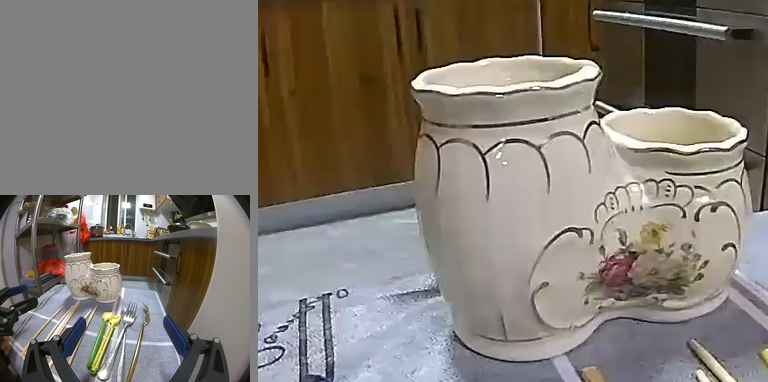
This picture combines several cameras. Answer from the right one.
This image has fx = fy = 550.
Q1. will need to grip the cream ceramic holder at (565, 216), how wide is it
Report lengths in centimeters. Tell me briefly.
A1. Measured across, the cream ceramic holder at (565, 216) comes to 16.1 centimeters.

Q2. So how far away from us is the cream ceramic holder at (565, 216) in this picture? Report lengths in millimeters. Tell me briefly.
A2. The cream ceramic holder at (565, 216) lies at roughly 230 millimeters from the camera.

